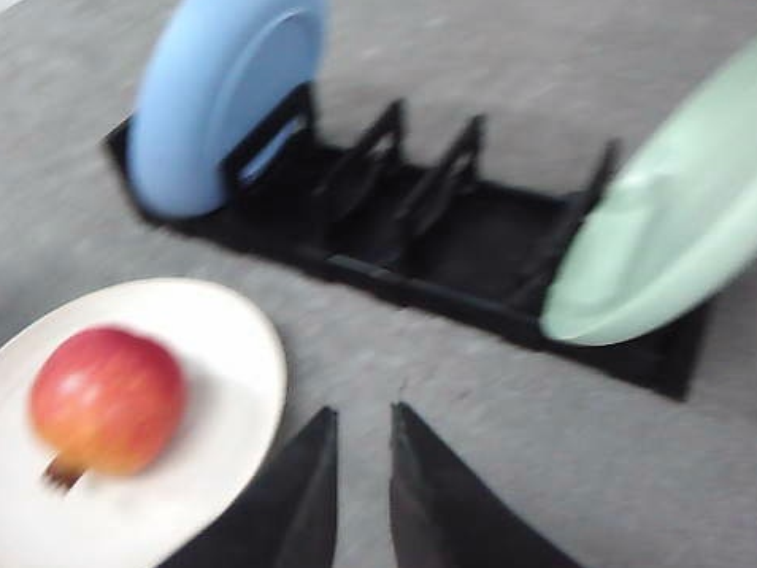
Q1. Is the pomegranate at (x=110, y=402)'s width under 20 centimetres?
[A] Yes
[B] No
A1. [A] Yes

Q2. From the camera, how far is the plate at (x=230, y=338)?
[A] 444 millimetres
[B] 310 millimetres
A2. [A] 444 millimetres

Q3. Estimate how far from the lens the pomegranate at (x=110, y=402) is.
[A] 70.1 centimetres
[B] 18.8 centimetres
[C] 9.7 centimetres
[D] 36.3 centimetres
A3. [D] 36.3 centimetres

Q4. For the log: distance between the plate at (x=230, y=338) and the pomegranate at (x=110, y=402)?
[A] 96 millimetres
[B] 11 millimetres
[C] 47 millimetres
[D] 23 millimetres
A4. [A] 96 millimetres

